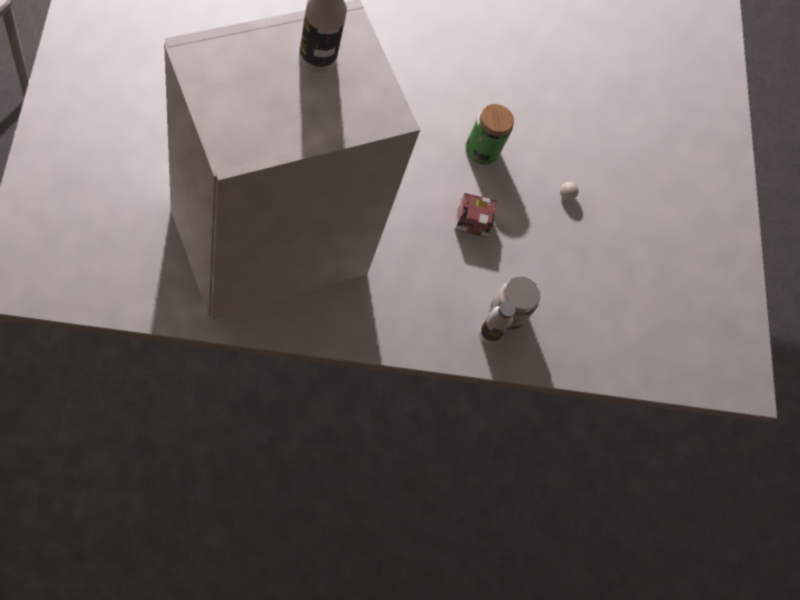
From the camera, how far is the box at column 475, row 215, in m?
Answer:
2.05
What's the z-distance of the jar at column 520, row 298 from the camera, in m?
Answer:
1.94
How far off is the ball at column 569, row 191 from whoever took this picture, in m?
Answer:
2.14
Straight-line distance, the ball at column 569, row 191 to the jar at column 520, row 298, in m?
Answer:
0.33
depth from camera for the spot at pixel column 306, row 288
I need it in m.
Answer:
1.95
Tell me the distance between the camera and the spot at pixel column 72, row 321. I need it in m.
Answer:
1.86
